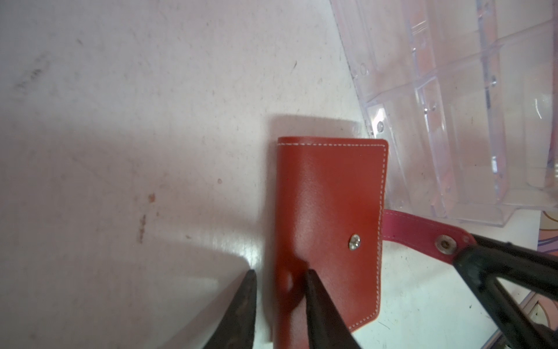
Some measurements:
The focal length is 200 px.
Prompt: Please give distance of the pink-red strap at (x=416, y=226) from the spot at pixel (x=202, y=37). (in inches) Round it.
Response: 6 in

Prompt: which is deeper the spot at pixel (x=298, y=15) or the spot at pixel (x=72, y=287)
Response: The spot at pixel (x=298, y=15)

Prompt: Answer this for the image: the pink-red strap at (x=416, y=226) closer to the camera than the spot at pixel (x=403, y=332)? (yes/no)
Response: Yes

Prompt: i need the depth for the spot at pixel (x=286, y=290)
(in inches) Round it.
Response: 4 in

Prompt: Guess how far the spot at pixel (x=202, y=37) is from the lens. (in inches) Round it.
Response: 3 in

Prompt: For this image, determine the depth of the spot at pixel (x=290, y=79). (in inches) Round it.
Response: 4 in

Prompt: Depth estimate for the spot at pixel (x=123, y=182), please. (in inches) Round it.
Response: 3 in

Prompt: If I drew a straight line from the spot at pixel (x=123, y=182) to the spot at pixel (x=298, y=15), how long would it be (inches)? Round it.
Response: 4 in

